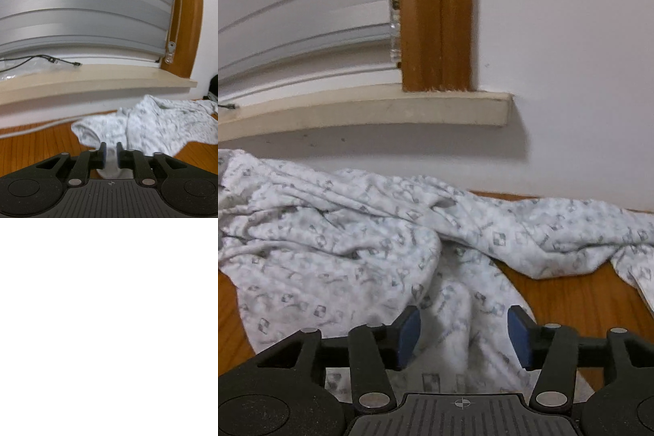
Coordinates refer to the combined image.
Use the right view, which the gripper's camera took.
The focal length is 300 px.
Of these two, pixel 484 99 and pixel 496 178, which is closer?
pixel 484 99

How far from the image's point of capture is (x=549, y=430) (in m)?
0.04

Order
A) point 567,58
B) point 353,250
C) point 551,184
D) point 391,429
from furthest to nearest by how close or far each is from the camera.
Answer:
1. point 551,184
2. point 567,58
3. point 353,250
4. point 391,429

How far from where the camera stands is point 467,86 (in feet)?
0.91

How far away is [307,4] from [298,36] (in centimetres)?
5.3

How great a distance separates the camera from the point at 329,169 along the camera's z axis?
37.9cm

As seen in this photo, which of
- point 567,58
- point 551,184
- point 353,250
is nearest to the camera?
point 353,250

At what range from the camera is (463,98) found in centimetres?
27.0

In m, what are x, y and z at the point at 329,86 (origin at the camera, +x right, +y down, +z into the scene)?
(-0.135, -0.166, 0.343)

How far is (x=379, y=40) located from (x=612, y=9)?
29.3 centimetres

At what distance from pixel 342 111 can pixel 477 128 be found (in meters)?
0.14

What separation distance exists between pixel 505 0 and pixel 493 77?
0.281 ft

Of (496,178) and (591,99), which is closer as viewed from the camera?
(591,99)

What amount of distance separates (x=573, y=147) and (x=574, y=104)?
0.05 m

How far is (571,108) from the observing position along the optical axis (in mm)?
275

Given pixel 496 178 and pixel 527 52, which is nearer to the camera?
pixel 527 52

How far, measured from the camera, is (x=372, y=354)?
7.7 cm

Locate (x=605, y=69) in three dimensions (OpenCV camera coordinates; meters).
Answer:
(0.164, -0.153, 0.245)

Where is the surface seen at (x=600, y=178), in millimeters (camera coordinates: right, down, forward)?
(179, -46, 299)

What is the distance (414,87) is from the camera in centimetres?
29.2

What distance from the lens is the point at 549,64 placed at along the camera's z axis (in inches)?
10.23

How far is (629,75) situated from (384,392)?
1.084ft

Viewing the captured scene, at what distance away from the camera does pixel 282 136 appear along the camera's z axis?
374 millimetres
